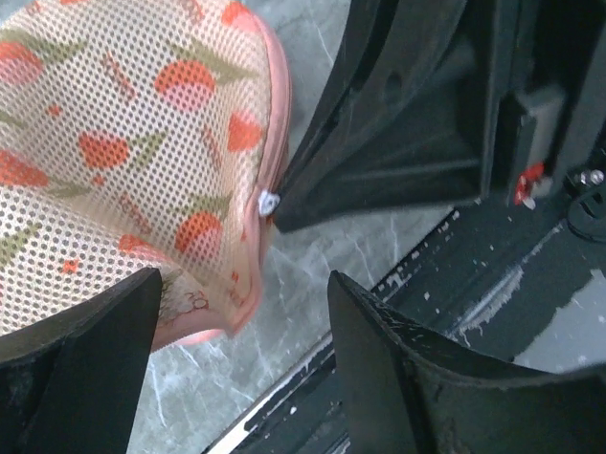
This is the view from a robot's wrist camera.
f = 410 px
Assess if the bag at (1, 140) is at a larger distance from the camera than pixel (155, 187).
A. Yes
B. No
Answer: B
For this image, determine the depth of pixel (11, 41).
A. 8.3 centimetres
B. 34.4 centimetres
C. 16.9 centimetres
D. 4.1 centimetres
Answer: C
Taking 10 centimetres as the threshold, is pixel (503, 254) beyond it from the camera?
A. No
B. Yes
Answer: B
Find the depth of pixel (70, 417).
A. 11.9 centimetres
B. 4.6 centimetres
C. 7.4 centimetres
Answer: C
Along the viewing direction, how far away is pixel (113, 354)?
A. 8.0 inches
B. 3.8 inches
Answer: B
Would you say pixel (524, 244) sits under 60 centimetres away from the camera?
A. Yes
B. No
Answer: A
